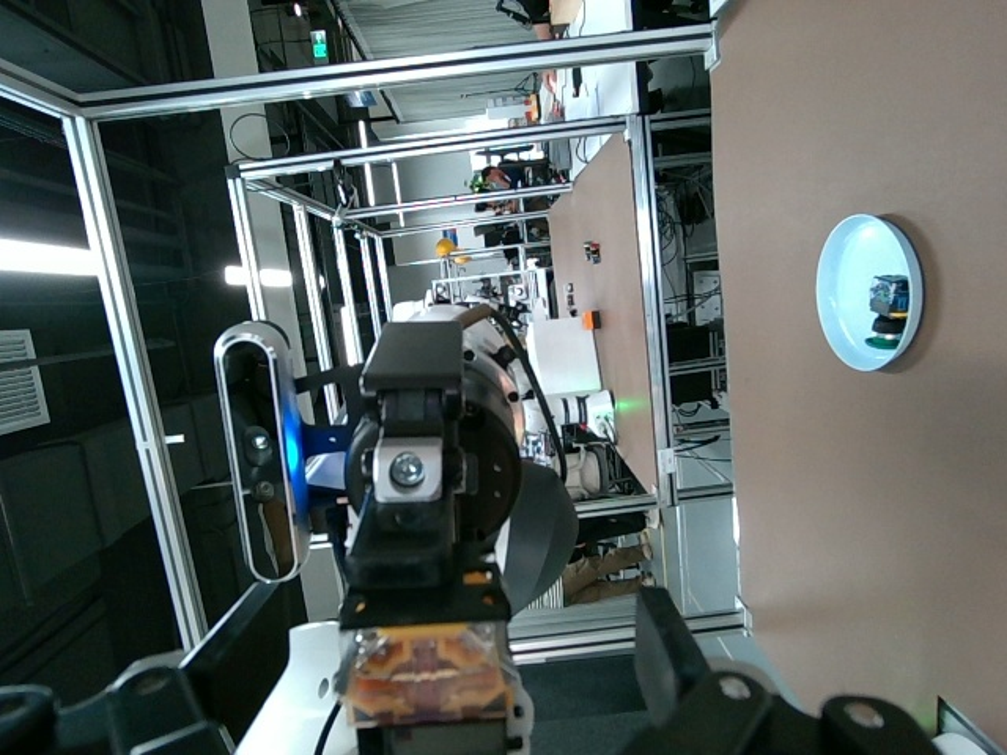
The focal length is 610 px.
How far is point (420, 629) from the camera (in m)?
0.127
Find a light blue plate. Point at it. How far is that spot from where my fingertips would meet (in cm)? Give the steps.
Where the fingertips would meet: pixel (467, 601), depth ≈ 16.4 cm
Light blue plate: pixel (866, 247), depth ≈ 71.1 cm
Ahead = object depth - fingertip depth = 71.1 - 16.4 = 54.7 cm
Right of the fingertips ≈ 43.3 cm
Down from the fingertips ≈ -21.5 cm
Total distance = √(ahead² + right² + down²) = √(54.7² + 43.3² + (-21.5)²) = 73.0 cm
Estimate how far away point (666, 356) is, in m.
1.831
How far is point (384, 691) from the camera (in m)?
0.127
